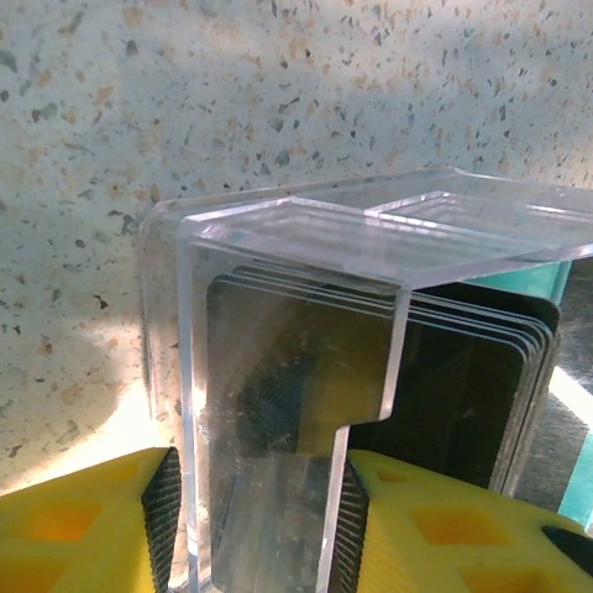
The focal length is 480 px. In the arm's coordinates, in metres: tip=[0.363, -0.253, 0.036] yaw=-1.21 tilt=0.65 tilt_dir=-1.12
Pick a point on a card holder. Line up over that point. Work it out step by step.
Card holder: pixel (372, 235)
Going straight down, the gripper lands at: (254, 472)
Gap right in the picture ≈ 0.026 m
Gap up in the picture ≈ 0.044 m
Picture right, in the arm's axes = (cos(yaw), sin(yaw)) = (cos(-1.21), sin(-1.21)) = (0.353, -0.936)
Picture up, in the arm's axes = (-sin(yaw), cos(yaw)) = (0.936, 0.353)
Move = gap right · picture right + gap up · picture up = 0.026 · (0.353, -0.936) + 0.044 · (0.936, 0.353) = (0.050, -0.009) m
Goal = tip + move = (0.363, -0.253) + (0.050, -0.009) = (0.413, -0.262) m
Length of the move = √(0.050² + (-0.009)²) = 0.051 m
Lined up before moving (within 0.02 m)? 0.051 ≥ 0.02, so no
